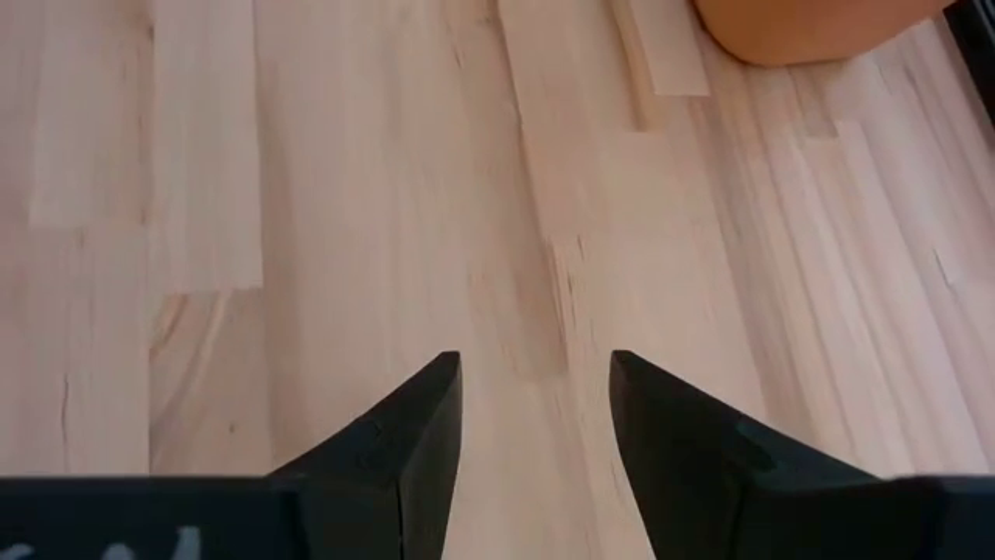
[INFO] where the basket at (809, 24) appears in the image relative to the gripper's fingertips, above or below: above
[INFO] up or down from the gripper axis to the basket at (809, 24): up
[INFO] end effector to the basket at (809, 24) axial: 234 mm
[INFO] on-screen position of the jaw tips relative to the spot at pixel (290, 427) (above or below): above
